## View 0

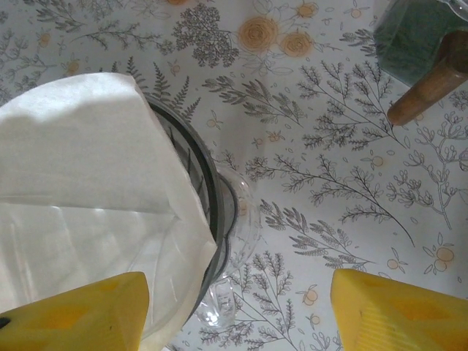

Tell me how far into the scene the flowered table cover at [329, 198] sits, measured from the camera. About 0.26 m.
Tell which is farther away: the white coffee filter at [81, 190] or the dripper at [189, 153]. The white coffee filter lies farther out.
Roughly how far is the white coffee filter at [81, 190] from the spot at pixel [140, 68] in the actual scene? That's roughly 0.22 m.
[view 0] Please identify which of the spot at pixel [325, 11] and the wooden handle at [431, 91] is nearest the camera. The wooden handle at [431, 91] is nearer.
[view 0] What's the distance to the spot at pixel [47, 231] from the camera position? I'd say 0.12 m.
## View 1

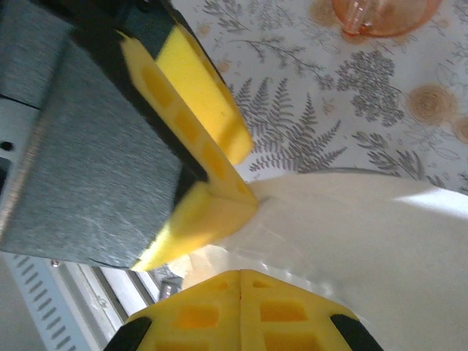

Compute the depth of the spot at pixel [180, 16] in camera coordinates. The spot at pixel [180, 16] sits about 0.12 m away.
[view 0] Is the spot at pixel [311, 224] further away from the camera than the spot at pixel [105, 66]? nope
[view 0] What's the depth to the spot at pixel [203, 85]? Looks like 0.29 m.
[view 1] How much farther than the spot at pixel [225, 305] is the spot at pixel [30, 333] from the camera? About 0.22 m further away.
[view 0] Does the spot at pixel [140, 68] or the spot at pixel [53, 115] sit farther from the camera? The spot at pixel [140, 68] is the more distant one.
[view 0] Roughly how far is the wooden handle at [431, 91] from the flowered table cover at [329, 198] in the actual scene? Around 0.11 m, point to point.
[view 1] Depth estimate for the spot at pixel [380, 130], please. Depth: 0.27 m.
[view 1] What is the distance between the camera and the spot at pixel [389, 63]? Close to 0.28 m.
